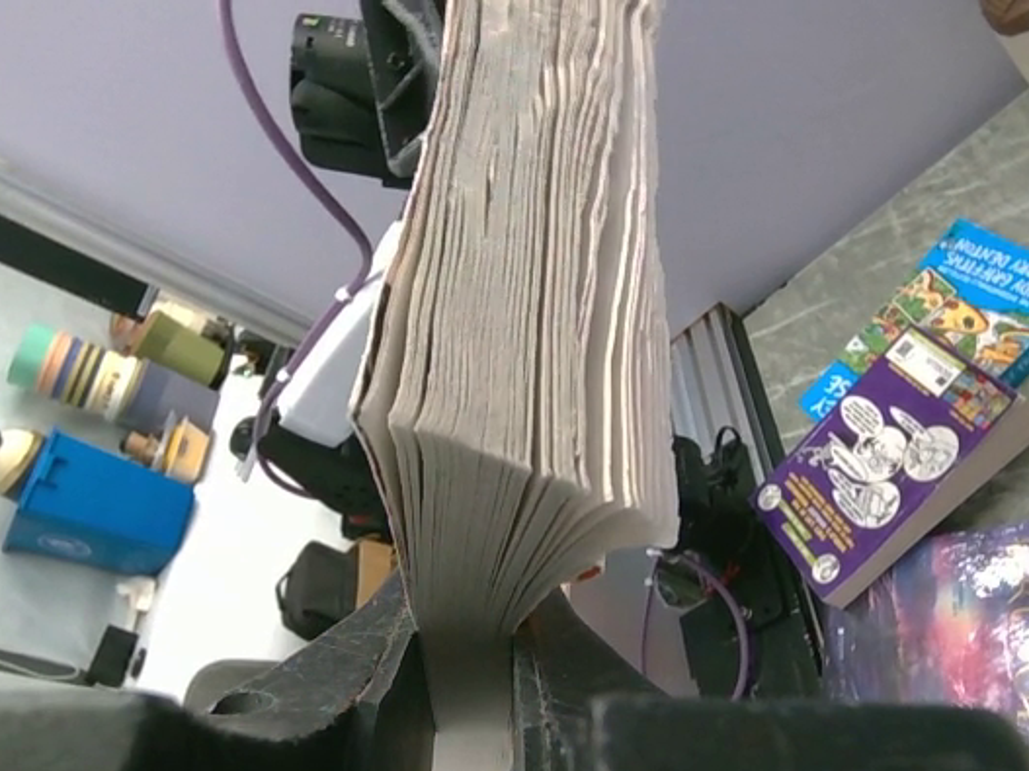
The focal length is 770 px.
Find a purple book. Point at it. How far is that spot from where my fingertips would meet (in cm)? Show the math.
Where the fingertips would meet: pixel (477, 559), depth: about 14.9 cm
Purple book: pixel (926, 428), depth: about 56.4 cm
Ahead = object depth - fingertip depth = 56.4 - 14.9 = 41.5 cm
Right of the fingertips: about 31.7 cm
Down from the fingertips: about -4.5 cm
Total distance = sqrt(ahead^2 + right^2 + down^2) = sqrt(41.5^2 + 31.7^2 + (-4.5)^2) = 52.4 cm
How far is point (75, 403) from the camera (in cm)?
267.7
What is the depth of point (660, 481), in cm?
10.8
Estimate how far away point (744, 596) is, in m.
0.690
